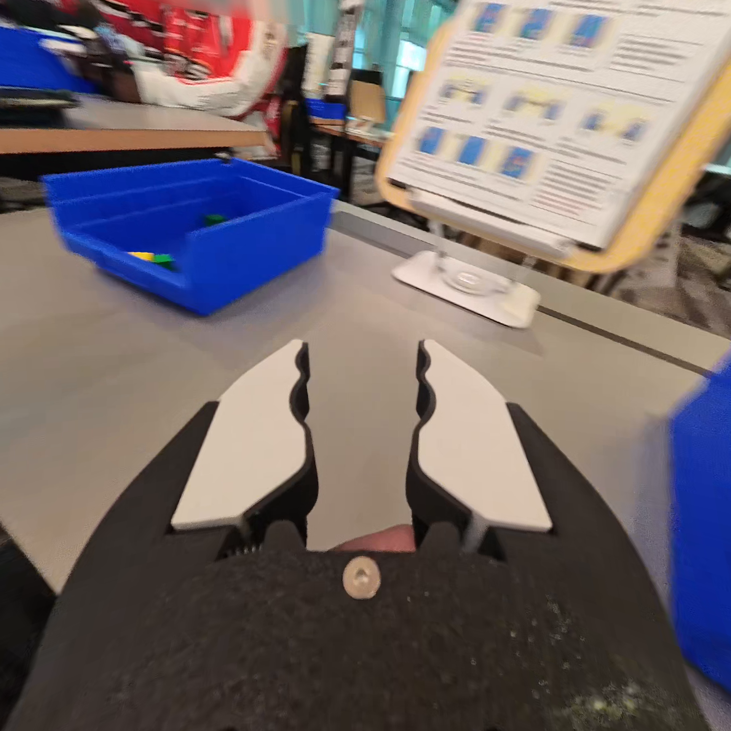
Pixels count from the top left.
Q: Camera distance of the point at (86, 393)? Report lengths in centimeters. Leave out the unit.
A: 26.3
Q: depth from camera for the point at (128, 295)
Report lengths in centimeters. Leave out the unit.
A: 37.0
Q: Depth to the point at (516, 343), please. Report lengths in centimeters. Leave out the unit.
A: 42.2
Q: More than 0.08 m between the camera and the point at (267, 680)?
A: No
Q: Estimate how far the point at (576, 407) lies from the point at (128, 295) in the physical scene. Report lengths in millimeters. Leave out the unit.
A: 540
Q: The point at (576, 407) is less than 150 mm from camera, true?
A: No
